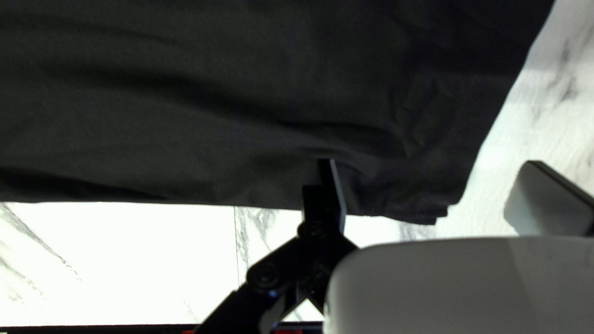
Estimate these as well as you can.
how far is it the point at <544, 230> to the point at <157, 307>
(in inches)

I'd say 11.4 in.

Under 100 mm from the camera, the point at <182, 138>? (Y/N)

N

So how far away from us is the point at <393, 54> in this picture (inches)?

Around 7.1 in.

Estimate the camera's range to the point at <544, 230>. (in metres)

About 0.129 m.

